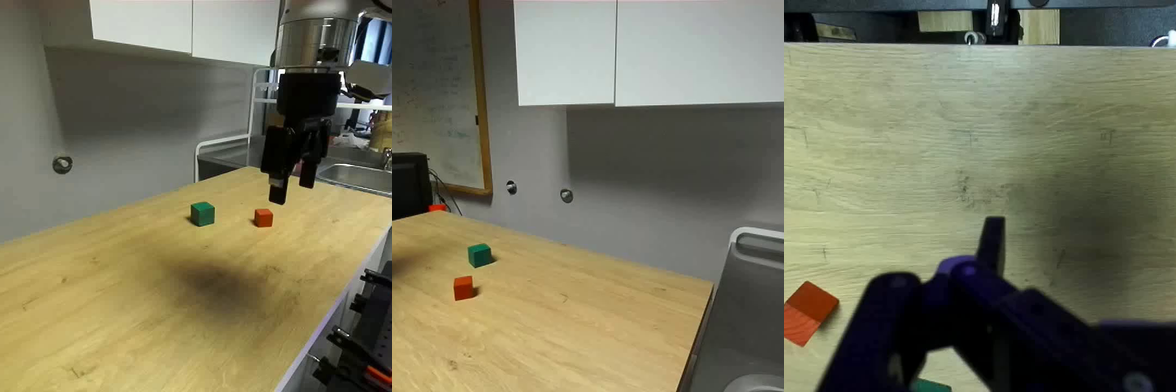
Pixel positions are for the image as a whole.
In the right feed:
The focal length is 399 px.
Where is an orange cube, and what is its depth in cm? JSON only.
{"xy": [803, 313], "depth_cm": 38.9}
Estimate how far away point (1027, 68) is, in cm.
34.0
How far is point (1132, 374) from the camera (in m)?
0.073
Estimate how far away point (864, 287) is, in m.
0.423
